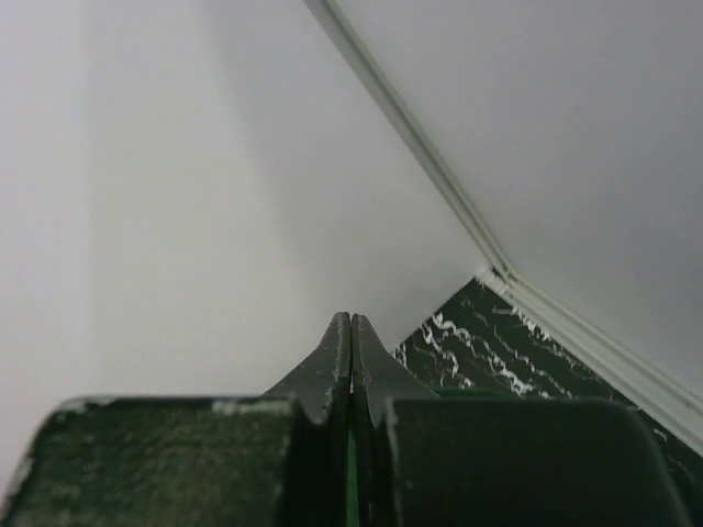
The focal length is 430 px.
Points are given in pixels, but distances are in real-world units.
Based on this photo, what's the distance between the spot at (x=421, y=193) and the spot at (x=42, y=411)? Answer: 28.8 inches
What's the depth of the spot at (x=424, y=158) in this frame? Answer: 28.5 inches
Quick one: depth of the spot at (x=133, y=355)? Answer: 27.9 inches
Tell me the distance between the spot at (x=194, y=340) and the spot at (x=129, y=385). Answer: 5.3 inches
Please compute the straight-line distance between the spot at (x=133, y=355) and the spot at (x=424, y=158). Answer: 23.0 inches
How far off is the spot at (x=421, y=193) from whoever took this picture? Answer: 30.5 inches
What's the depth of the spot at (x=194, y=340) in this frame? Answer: 29.1 inches
